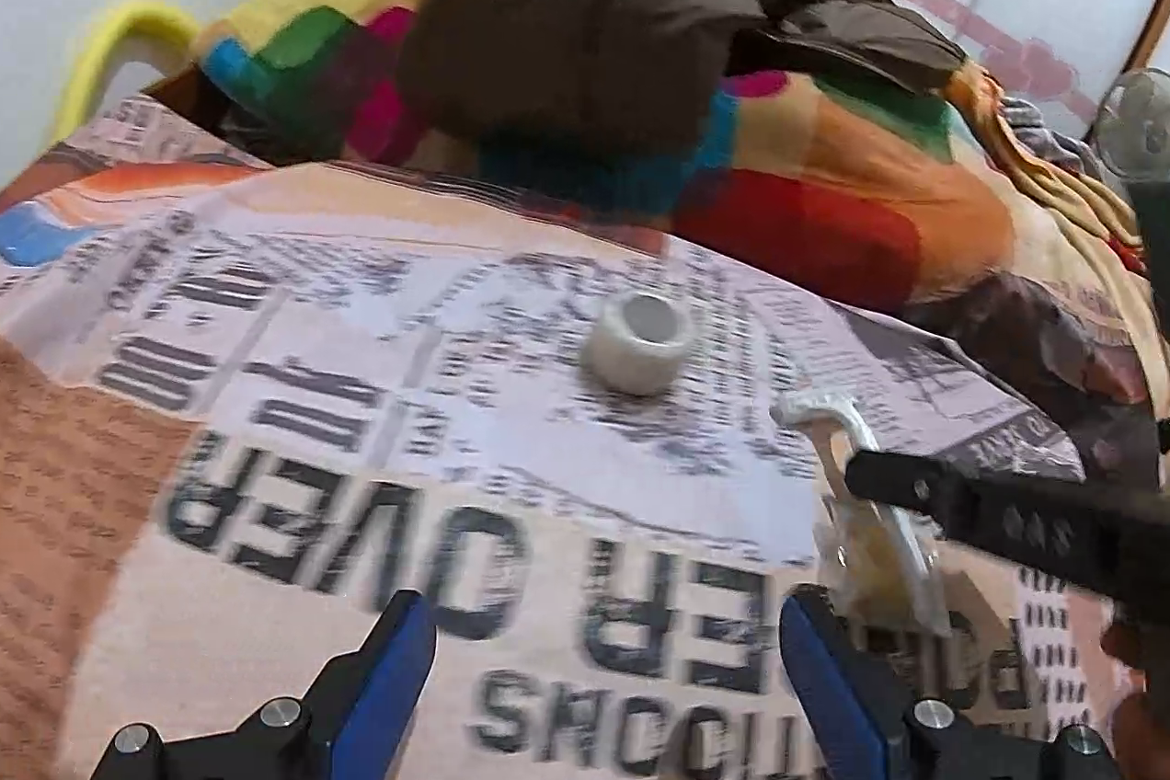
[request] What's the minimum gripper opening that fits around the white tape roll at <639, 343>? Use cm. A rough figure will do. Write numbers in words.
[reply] Three centimetres
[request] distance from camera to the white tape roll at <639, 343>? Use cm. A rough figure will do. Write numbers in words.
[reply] Nineteen centimetres
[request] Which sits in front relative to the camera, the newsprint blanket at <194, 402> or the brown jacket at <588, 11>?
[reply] The newsprint blanket
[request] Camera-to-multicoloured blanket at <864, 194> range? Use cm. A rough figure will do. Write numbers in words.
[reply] Thirty-three centimetres
